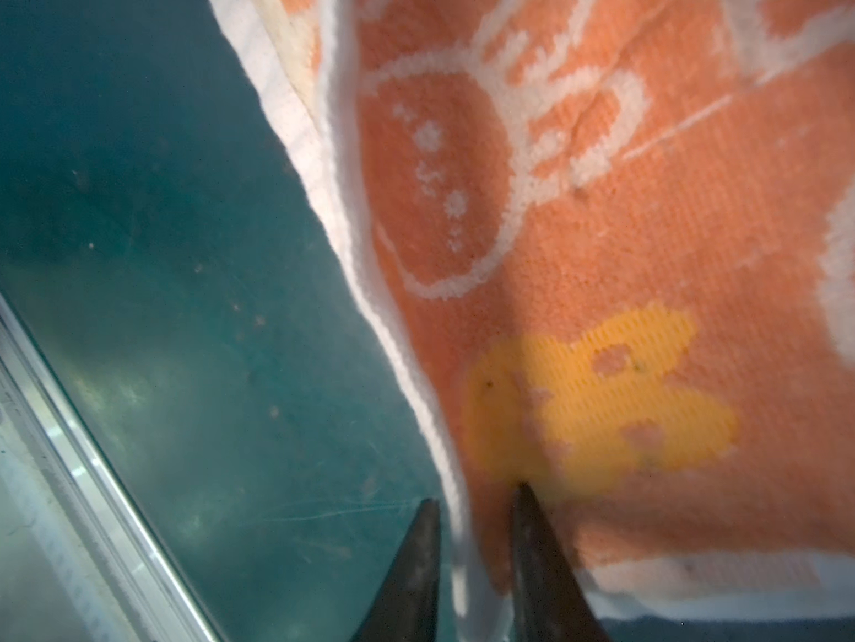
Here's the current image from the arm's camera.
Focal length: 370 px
- Does moving the white hem at (471, 572) a short way to the left in the image take it farther from the metal rail at (82, 458)?
= no
- The metal rail at (82, 458) lands on which side, right or left, if the image is flipped top-to-bottom?
= left
- With focus locked on the metal rail at (82, 458), does the white hem at (471, 572) sit in front of the focus or behind the focus?
= in front of the focus
